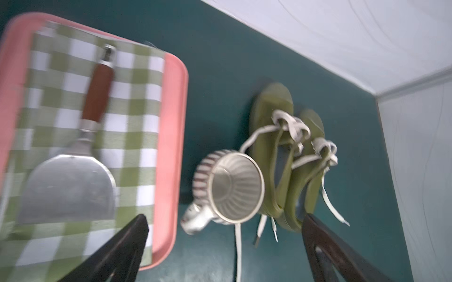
Prompt: Gripper pointing at the pink tray seen at (167, 163) with under 5.1cm of offset from its axis? Write 1 for yes and 0 for no.
Response: 0

